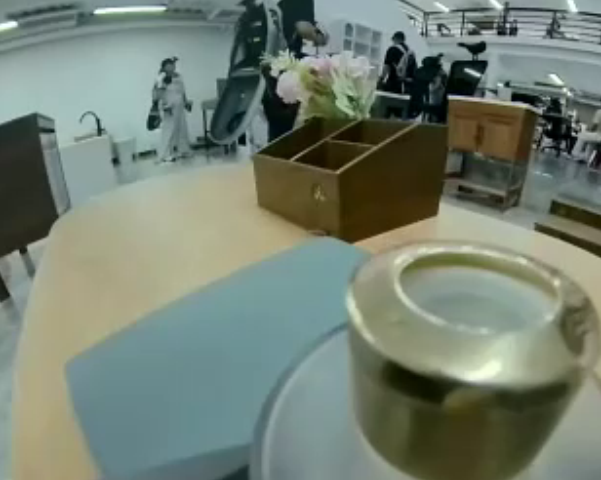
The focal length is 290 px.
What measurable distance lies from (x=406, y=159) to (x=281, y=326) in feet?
0.693

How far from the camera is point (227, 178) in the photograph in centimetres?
61.5

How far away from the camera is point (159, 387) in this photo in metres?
0.134

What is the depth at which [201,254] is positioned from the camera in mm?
295

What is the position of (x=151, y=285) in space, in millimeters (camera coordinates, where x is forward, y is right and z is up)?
(251, -123, -34)

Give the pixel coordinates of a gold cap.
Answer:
(469, 358)

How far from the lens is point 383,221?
291mm

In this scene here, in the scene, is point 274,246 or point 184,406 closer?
point 184,406

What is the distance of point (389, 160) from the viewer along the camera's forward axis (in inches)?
10.73

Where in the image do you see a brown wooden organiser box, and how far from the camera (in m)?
(348, 174), 0.253 m

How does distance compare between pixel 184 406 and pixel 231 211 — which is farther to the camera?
pixel 231 211

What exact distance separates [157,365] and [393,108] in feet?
9.303

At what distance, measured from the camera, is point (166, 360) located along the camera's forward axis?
150mm

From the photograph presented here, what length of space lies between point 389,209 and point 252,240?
5.50 inches

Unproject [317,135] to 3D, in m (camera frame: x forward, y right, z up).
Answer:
(0.432, 0.018, 0.150)

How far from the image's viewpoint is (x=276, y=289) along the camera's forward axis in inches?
7.72

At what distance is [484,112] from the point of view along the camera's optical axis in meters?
1.599

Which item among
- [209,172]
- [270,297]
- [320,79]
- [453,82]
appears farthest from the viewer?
[453,82]

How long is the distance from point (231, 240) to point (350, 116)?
220 millimetres
